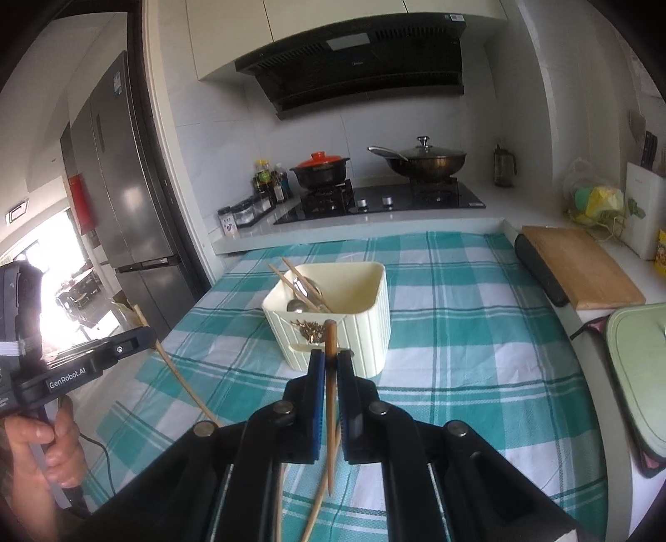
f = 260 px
**Depth-wise, which is further back, the spot at [320, 77] or the spot at [359, 460]? Tell me briefly.**
The spot at [320, 77], I'd say.

**Is the spot at [542, 236] more than 900 millimeters from where the picture was taken? (yes/no)**
no

**What is the depth value of the spot at [185, 174]? Tell me briefly.**
Somewhere near 767 millimeters.

**Which of the two, the spot at [437, 96] or the spot at [299, 435], is further from the camera? Tell me briefly.**
Looks like the spot at [437, 96].

**Looking at this photo, what's the depth of the spot at [377, 412]? Tell me briefly.**
72 millimeters, roughly.

**How far apart, point to point, are the spot at [542, 236] and the spot at [359, 460]? Tell me briefly.**
631 millimeters

